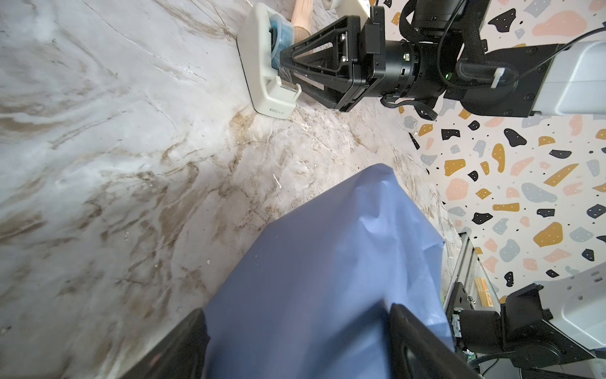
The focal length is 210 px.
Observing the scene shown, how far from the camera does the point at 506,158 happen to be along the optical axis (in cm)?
52.1

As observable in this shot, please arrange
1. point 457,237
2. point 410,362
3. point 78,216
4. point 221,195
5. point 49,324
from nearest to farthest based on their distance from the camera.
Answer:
point 410,362
point 49,324
point 78,216
point 221,195
point 457,237

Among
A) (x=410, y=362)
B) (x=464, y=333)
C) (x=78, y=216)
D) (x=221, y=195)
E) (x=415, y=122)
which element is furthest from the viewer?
(x=415, y=122)

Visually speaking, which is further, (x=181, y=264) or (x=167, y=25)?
(x=167, y=25)

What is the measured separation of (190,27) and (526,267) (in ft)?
2.791

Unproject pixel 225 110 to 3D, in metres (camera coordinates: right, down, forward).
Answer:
(-0.081, -0.092, 0.233)

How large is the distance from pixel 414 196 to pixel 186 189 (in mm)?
456

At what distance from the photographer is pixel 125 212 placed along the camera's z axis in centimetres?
15.3

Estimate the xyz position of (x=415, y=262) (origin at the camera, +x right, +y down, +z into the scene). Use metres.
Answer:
(0.059, 0.029, 0.108)

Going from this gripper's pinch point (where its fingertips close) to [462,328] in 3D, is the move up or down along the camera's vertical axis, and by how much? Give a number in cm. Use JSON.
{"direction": "down", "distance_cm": 15.6}

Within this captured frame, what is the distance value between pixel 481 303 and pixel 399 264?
602 millimetres

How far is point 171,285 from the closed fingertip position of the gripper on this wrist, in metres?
0.112

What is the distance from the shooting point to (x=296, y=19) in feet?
1.088

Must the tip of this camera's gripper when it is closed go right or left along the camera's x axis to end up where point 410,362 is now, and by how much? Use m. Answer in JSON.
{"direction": "right", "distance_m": 0.041}

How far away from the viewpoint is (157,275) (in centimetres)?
15.3

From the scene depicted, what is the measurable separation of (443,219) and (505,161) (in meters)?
0.196

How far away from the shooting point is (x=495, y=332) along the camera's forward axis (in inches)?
13.16

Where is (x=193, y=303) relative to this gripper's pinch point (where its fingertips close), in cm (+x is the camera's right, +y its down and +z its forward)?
(-7.9, 2.2, 6.7)

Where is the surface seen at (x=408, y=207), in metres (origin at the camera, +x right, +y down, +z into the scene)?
(0.061, 0.004, 0.119)

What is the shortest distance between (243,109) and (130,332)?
8.51 inches

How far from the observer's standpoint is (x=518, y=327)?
299 mm

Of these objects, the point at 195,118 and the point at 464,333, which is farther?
the point at 464,333

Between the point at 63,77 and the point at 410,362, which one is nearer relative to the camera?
the point at 410,362

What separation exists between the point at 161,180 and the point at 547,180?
2.471ft

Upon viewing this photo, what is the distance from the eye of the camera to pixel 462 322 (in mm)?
371

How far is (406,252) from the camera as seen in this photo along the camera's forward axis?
10.8cm

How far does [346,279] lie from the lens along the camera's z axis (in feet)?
0.280
